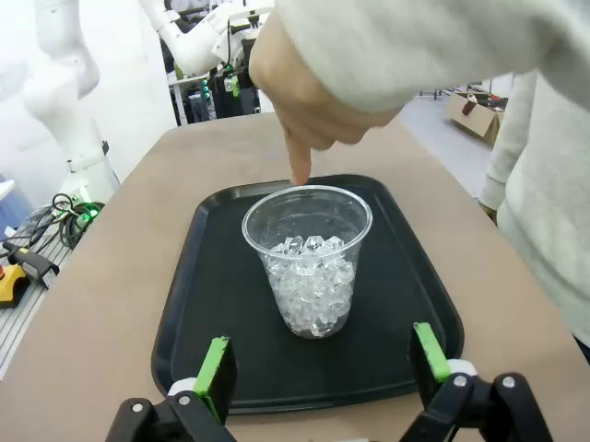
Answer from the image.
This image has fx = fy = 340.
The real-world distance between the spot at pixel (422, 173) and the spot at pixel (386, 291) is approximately 0.241 m.
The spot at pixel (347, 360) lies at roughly 0.237 m from the camera.
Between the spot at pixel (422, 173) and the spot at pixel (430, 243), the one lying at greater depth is the spot at pixel (422, 173).
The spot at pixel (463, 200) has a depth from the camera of 0.386 m.
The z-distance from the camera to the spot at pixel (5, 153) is 1.632 m.
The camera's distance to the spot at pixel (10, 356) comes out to 0.395 m.
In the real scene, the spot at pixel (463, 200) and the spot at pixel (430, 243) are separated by 0.104 m, point to point.
